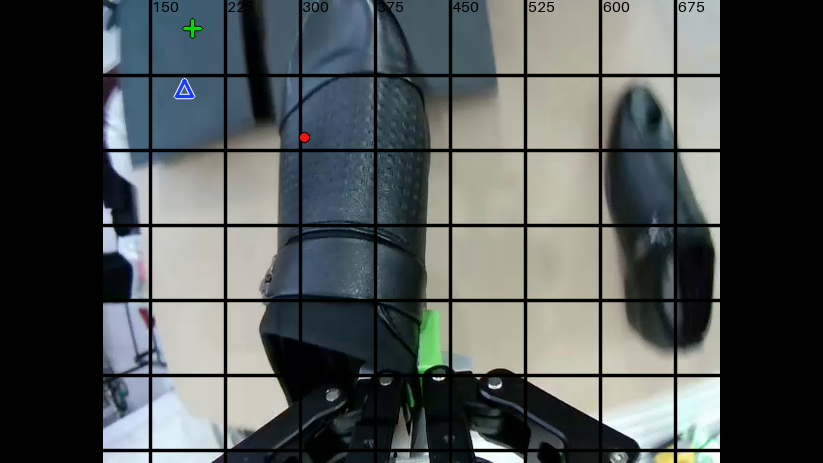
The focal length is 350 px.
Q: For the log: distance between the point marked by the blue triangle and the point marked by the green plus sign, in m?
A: 0.071 meters
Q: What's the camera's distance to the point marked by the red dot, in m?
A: 0.137 meters
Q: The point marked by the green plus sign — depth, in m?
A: 0.283 meters
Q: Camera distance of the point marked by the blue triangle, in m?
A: 0.304 meters
